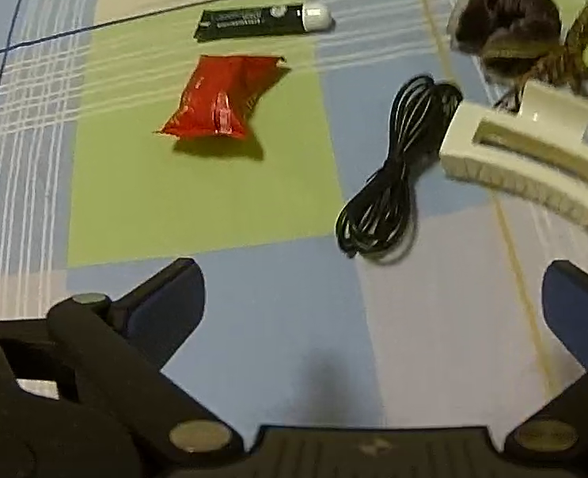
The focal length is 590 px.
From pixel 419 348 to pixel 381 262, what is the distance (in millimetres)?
43

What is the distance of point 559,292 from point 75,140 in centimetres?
28.3

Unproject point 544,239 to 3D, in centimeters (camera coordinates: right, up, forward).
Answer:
(11.4, -0.3, 25.5)

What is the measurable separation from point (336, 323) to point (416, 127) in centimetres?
9.9

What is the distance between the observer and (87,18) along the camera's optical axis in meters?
0.368

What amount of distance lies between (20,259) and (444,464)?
291 millimetres

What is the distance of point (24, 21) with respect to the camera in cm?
38.0

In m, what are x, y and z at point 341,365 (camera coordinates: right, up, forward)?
(0.019, -0.055, 0.253)

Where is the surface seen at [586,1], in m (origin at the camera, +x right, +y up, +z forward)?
(0.175, 0.139, 0.303)

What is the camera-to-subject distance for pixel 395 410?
241 millimetres

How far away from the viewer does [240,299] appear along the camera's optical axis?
0.894ft

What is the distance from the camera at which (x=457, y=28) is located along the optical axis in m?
0.286

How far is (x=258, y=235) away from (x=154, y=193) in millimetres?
62

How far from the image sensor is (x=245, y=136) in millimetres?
287

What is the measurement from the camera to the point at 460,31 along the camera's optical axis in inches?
11.27

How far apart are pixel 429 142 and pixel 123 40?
208mm

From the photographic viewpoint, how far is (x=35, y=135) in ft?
1.099

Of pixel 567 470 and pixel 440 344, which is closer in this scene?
pixel 567 470

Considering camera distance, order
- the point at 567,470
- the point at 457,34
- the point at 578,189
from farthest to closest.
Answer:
the point at 457,34 → the point at 578,189 → the point at 567,470

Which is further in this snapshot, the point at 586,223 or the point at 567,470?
the point at 586,223

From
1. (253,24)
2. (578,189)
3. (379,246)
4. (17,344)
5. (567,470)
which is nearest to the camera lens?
(567,470)

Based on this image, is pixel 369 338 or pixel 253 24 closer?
pixel 369 338

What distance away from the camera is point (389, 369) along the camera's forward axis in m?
0.248
